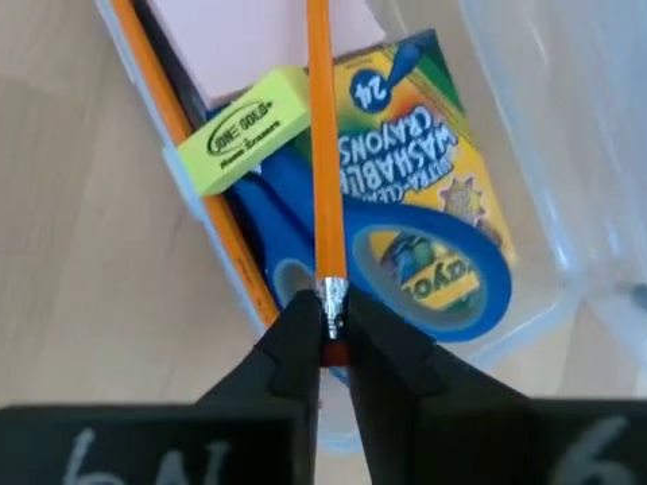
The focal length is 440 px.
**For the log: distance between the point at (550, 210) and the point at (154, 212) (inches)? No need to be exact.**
7

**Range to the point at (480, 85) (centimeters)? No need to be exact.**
20

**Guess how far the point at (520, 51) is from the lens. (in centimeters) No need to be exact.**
21

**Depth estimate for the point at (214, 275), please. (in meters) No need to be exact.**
0.16

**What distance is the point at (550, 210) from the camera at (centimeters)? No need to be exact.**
22

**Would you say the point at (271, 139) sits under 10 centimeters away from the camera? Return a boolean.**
false

